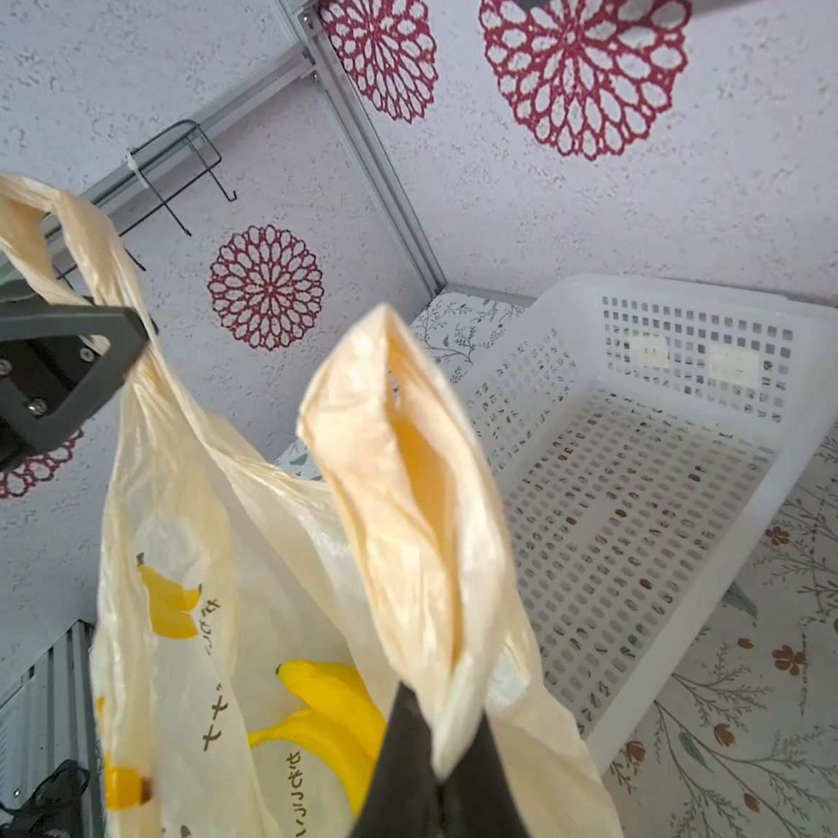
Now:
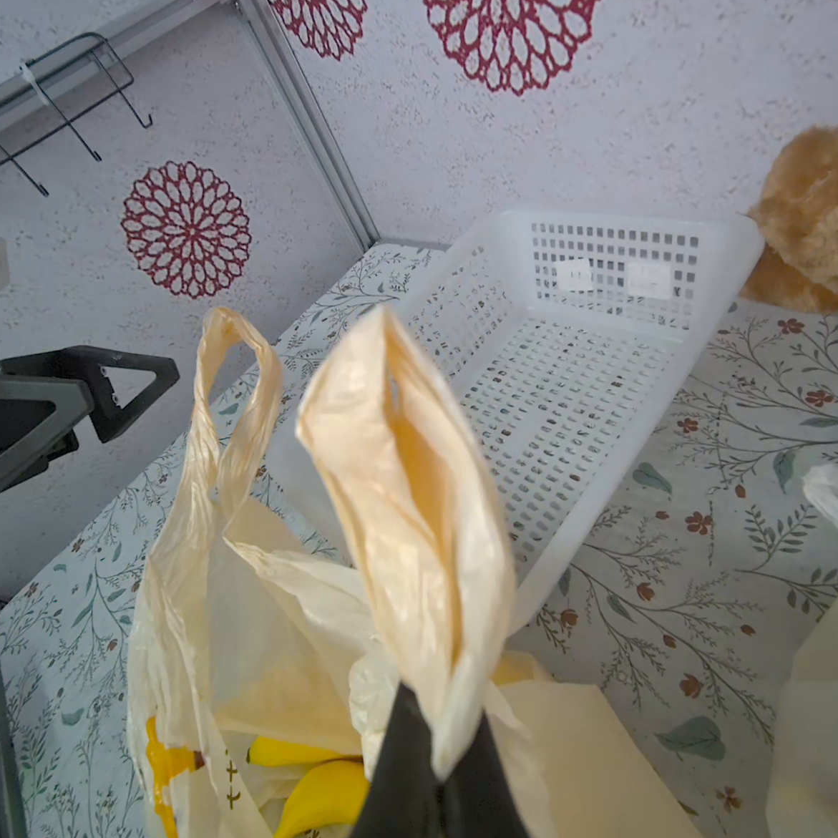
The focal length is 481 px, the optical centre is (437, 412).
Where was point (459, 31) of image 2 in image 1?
[529, 99]
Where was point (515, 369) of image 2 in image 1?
[583, 447]
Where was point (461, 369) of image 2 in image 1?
[525, 442]
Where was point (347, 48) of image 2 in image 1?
[418, 112]
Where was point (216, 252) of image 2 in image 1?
[291, 307]
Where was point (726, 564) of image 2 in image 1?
[821, 717]
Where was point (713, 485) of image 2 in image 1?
[808, 615]
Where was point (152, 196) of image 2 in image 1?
[235, 259]
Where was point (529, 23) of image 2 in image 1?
[604, 93]
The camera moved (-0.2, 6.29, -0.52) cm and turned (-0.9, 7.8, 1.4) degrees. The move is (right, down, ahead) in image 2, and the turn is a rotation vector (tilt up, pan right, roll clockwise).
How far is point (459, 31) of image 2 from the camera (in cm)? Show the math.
Match in image 1: (529, 99)
Lens distortion: small, but non-square pixels can throw off triangulation
Depth ≈ 50.5 cm
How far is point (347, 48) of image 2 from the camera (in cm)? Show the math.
Match in image 1: (418, 112)
Lens distortion: small, but non-square pixels can throw off triangulation
Depth ≈ 61.1 cm
